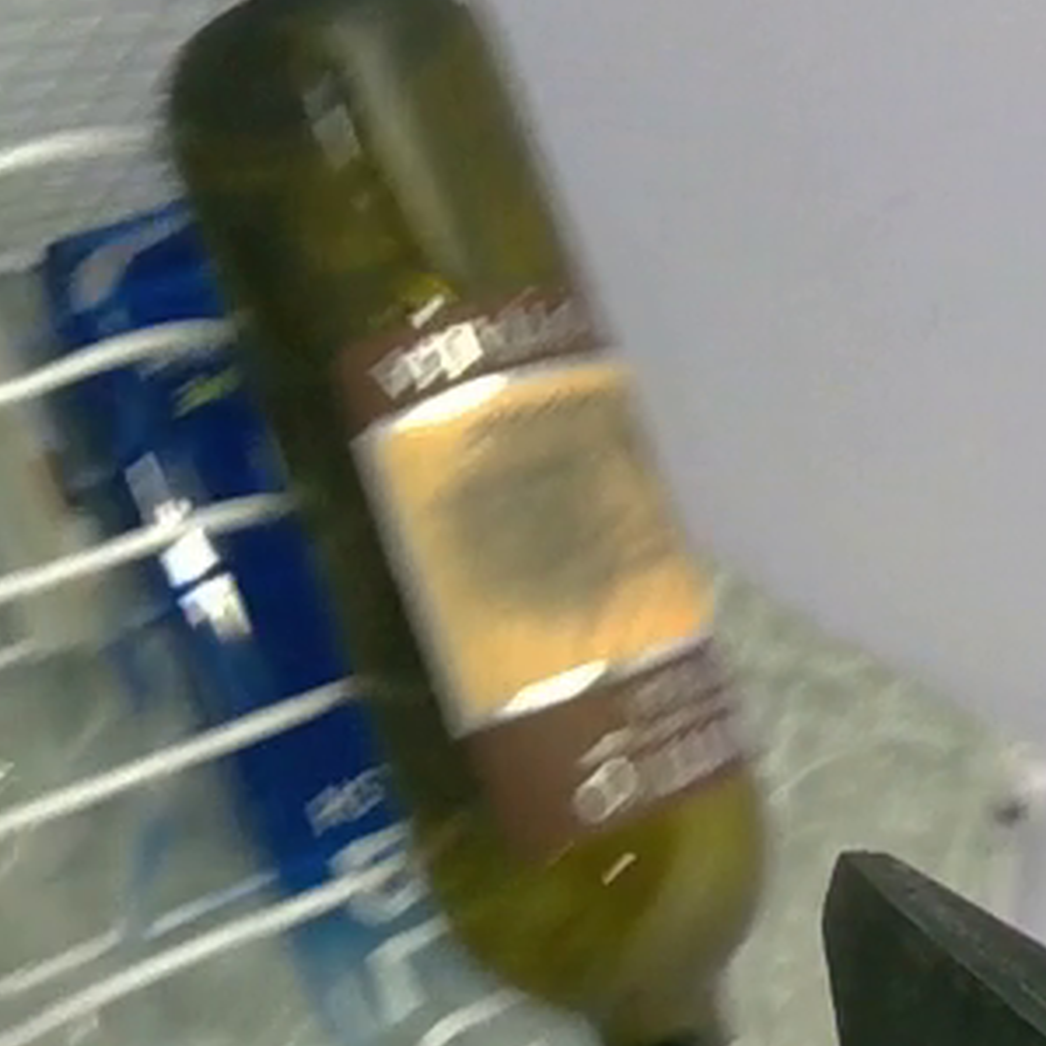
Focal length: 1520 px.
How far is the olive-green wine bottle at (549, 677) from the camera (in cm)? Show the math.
Real span ~ 6.8 cm
Endpoints: (382, 738), (708, 620)
Apparent span = sqrt((708 - 382)**2 + (738 - 620)**2) = 347 px
Depth = focal length * real span / apparent span = 1520 * 6.8 / 347 = 29.8 cm
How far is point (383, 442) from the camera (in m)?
0.282
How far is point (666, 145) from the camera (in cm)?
39.0
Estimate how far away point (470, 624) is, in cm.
28.1
